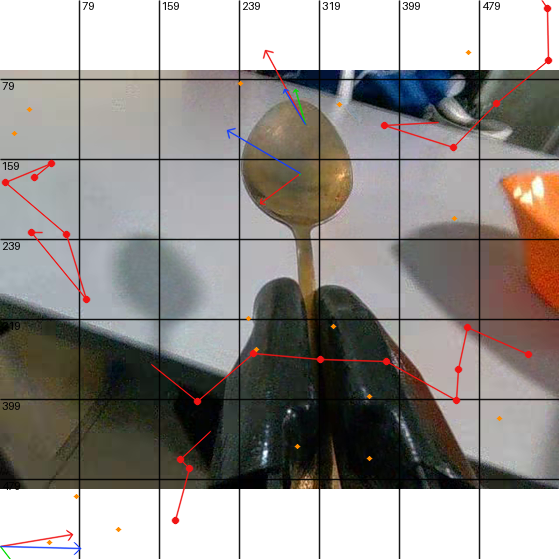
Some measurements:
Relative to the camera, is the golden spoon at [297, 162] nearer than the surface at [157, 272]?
yes
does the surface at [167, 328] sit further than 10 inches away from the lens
no
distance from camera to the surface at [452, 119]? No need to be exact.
Roughly 31 inches from the viewpoint.
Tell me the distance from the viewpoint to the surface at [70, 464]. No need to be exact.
The surface at [70, 464] sits about 29 inches away.
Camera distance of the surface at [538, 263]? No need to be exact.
I'd estimate 9 inches.
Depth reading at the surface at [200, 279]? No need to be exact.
I'd say 7 inches.
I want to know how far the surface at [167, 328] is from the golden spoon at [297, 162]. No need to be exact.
That's roughly 3 inches.
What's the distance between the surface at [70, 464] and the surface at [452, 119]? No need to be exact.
Looks like 44 inches.
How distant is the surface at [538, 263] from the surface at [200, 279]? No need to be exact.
They're about 8 inches apart.
